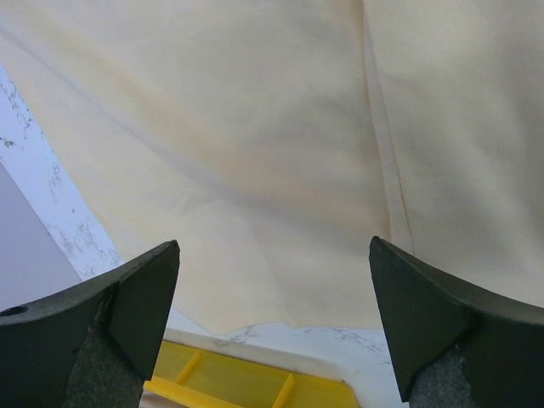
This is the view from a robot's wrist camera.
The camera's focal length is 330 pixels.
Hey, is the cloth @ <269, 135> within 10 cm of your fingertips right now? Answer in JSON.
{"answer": true}
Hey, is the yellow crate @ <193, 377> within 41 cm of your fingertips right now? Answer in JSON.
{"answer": true}
